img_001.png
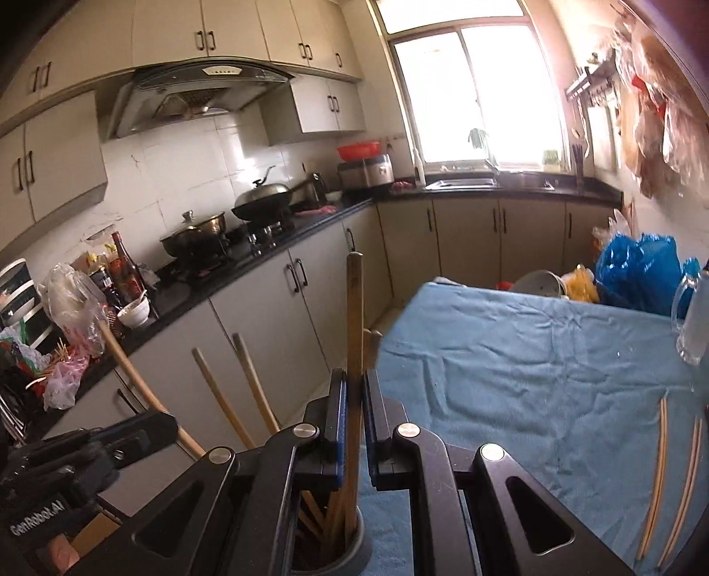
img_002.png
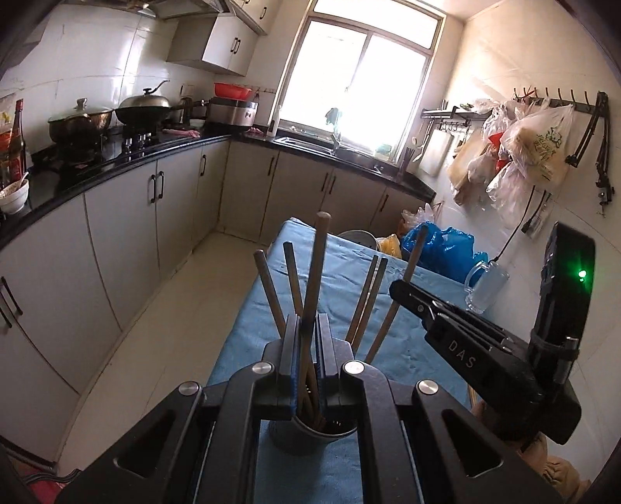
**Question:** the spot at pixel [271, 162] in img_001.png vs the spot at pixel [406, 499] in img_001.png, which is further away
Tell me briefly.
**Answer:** The spot at pixel [271, 162] in img_001.png is more distant.

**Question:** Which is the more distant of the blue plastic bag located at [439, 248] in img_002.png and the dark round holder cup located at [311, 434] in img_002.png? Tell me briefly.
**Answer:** The blue plastic bag is the more distant one.

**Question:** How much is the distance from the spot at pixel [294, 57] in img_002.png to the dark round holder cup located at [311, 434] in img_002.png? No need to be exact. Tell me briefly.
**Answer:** That's roughly 232cm.

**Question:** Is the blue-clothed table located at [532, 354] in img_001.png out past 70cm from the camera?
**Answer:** no

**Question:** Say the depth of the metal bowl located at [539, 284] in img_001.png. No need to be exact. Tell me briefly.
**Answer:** Close to 69cm.

